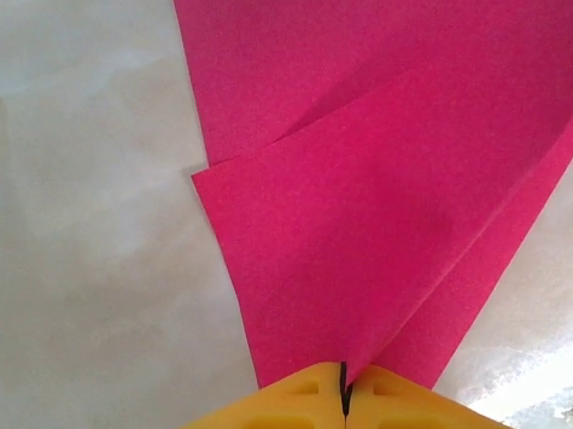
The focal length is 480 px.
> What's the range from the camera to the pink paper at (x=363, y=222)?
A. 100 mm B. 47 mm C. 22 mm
A
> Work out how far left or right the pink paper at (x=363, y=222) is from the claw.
3 mm right
